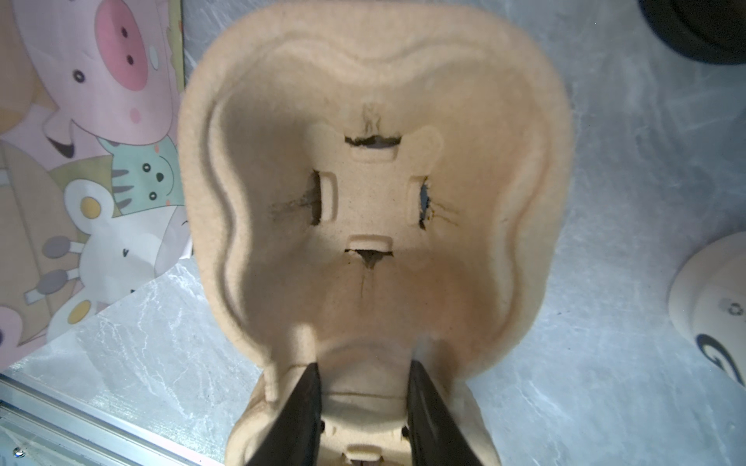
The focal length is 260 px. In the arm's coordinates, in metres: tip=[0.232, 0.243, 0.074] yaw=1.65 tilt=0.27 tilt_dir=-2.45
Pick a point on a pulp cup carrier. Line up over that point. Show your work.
Pulp cup carrier: at (375, 201)
Where the gripper would land: (361, 375)
Offset right in the picture ≈ 0.001 m
Offset up in the picture ≈ 0.054 m
Picture right, in the arm's axes = (cos(yaw), sin(yaw)) = (cos(1.65), sin(1.65)) = (-0.079, 0.997)
Picture up, in the arm's axes = (-sin(yaw), cos(yaw)) = (-0.997, -0.079)
Move = offset right × picture right + offset up × picture up = 0.001 × (-0.079, 0.997) + 0.054 × (-0.997, -0.079) = (-0.054, -0.003) m
Target = tip + move = (0.232, 0.243) + (-0.054, -0.003) = (0.178, 0.240) m
Distance to move = √((-0.054)² + (-0.003)²) = 0.054 m
Lined up already (within 0.02 m)? 0.054 ≥ 0.02, so no
